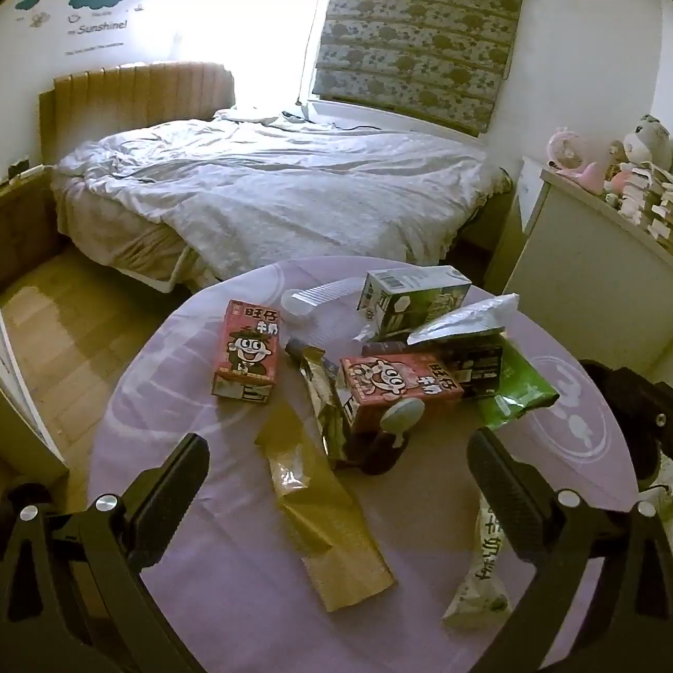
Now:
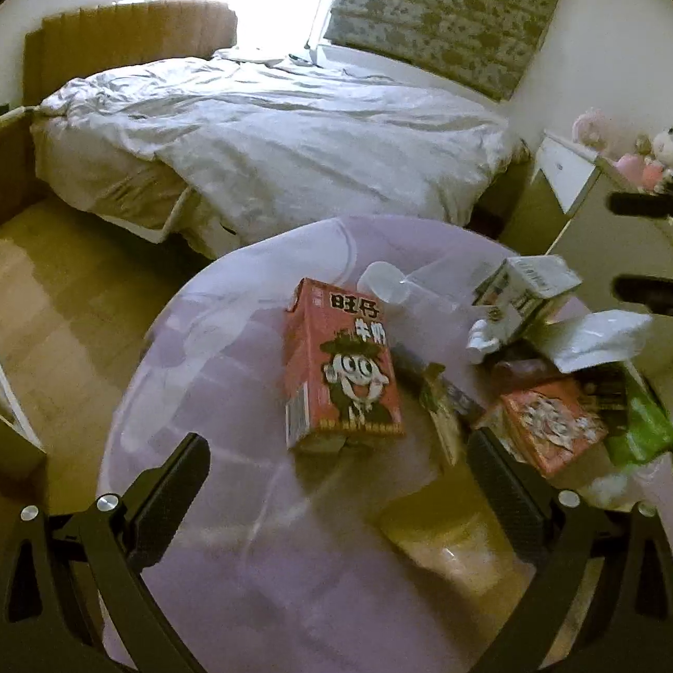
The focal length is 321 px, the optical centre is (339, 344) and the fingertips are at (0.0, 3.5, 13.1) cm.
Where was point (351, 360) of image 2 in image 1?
[248, 341]
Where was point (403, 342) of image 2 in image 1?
[301, 338]
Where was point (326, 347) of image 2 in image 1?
[233, 334]
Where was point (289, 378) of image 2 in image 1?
[217, 357]
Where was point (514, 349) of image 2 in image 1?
[392, 338]
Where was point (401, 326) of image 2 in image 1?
[306, 330]
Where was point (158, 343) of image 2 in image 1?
[150, 341]
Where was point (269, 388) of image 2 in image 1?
[208, 363]
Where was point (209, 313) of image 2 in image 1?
[180, 324]
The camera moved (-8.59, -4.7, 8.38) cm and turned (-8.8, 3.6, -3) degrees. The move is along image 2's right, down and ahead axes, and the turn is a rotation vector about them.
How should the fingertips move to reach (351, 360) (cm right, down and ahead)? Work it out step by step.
Match in image 1: (248, 341)
Lens distortion: small
With the camera's turn undone = (248, 341) rotated by (8.8, -3.6, 3) degrees = (226, 285)
Parallax in x = 226 − 351 = -125 px
Pixels from centre = 226 − 339 = -113 px
Depth = (focal length × move right − pixels from centre × move ahead) / parallax = (321 × (-8.59) − (-113) × 8.38) / (-125) = (-2757.39 − (-946.94)) / (-125) = -1810.45 / (-125) = 14.5 cm
Right of the camera = (x − centre x) × depth / focal length = (351 − 339) × 14.5 / 321 = 0.5 cm
Down from the camera = (y − centre y) × depth / focal length = (360 − 344) × 14.5 / 321 = 0.7 cm
From the fingertips = (right, down, depth) − fingertips = (0.5, 0.7, 14.5) − (0.0, 3.5, 13.1) = (0.5, -2.8, 1.4) cm
If I closed now, would that point be between the fingertips? no
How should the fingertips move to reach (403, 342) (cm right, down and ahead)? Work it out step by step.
Match in image 1: (301, 338)
Lens distortion: small
With the camera's turn undone = (301, 338) rotated by (8.8, -3.6, 3) degrees = (281, 285)
Parallax in x = 281 − 403 = -122 px
Pixels from centre = 281 − 339 = -58 px
Depth = (focal length × move right − pixels from centre × move ahead) / parallax = (321 × (-8.59) − (-58) × 8.38) / (-122) = (-2757.39 − (-486.04)) / (-122) = -2271.35 / (-122) = 18.6 cm
Right of the camera = (x − centre x) × depth / focal length = (403 − 339) × 18.6 / 321 = 3.7 cm
Down from the camera = (y − centre y) × depth / focal length = (342 − 344) × 18.6 / 321 = -0.1 cm
From the fingertips = (right, down, depth) − fingertips = (3.7, -0.1, 18.6) − (0.0, 3.5, 13.1) = (3.7, -3.6, 5.5) cm
If I closed now, would that point be between the fingertips? no
